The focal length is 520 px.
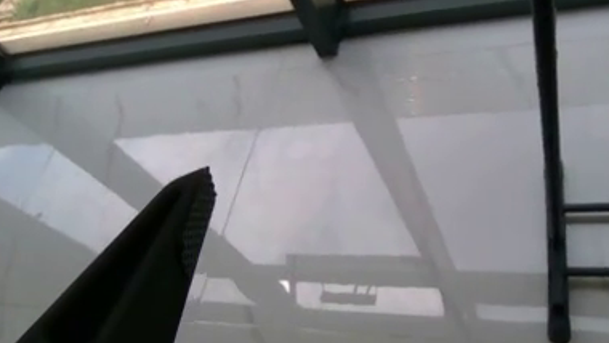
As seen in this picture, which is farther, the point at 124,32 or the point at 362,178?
the point at 124,32

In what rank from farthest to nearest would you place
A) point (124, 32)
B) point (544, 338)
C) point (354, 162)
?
point (124, 32) > point (354, 162) > point (544, 338)

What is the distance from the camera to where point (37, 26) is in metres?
1.708

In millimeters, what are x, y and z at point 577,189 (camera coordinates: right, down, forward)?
(500, 33, 903)

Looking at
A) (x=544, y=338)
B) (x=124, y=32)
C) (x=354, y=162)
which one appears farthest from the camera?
(x=124, y=32)

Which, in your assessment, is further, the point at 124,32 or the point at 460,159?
the point at 124,32

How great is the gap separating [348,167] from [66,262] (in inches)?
26.21

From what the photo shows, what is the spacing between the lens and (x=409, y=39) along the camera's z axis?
1.226 metres

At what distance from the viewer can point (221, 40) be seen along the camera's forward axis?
1.406 meters

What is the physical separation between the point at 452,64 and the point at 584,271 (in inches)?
21.02

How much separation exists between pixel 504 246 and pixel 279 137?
554 millimetres

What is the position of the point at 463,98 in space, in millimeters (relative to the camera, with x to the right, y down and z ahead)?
(339, -155, 1086)

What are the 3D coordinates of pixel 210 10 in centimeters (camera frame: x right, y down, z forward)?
(-24.0, -42.4, 144.5)

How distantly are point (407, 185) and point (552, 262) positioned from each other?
1.021ft

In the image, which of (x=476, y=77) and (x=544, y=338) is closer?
(x=544, y=338)

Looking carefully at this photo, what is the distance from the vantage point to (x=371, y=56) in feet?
4.066

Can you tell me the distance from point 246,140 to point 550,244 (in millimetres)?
703

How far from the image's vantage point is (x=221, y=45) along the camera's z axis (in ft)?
4.658

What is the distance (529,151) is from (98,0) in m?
1.263

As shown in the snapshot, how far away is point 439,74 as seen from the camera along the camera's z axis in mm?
1141

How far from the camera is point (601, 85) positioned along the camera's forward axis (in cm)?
98.4

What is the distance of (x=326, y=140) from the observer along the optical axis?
1.155 meters

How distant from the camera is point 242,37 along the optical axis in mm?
1381
